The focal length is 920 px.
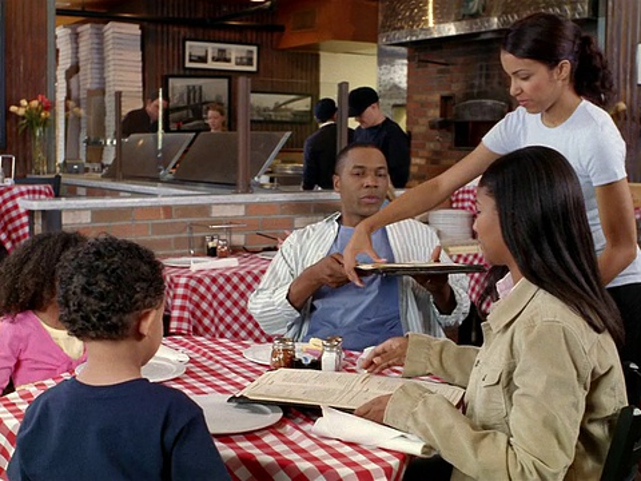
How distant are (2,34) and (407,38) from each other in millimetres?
4429

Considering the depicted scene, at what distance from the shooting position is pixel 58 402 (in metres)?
1.46

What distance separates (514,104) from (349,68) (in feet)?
20.4

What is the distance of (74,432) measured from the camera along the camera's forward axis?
4.70ft

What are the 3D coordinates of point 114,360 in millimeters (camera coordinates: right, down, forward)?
(-335, 194, 1488)

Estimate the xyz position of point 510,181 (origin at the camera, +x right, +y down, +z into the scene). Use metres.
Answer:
(0.35, -0.11, 1.69)

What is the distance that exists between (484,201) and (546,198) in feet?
0.43

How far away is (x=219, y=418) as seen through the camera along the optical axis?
176 centimetres

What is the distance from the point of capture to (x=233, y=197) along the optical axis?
494 cm

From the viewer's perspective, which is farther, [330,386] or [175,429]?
[330,386]

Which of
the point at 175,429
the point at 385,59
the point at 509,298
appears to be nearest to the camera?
the point at 175,429

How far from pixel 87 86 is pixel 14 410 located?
12.6 meters

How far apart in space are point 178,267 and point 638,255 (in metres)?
2.29

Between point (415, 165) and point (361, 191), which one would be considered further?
point (415, 165)

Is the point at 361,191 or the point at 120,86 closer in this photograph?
the point at 361,191

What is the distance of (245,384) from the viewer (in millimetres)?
2087

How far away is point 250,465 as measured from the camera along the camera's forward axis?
5.18 feet

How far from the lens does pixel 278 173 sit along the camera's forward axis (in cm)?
970

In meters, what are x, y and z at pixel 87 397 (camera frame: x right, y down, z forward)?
(-0.37, 0.25, 1.44)

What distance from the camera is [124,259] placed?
1.51 meters

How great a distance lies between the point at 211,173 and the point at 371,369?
4061 millimetres

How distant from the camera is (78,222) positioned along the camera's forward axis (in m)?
4.46

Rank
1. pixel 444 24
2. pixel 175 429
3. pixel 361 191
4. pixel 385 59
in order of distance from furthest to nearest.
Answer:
pixel 385 59 → pixel 444 24 → pixel 361 191 → pixel 175 429
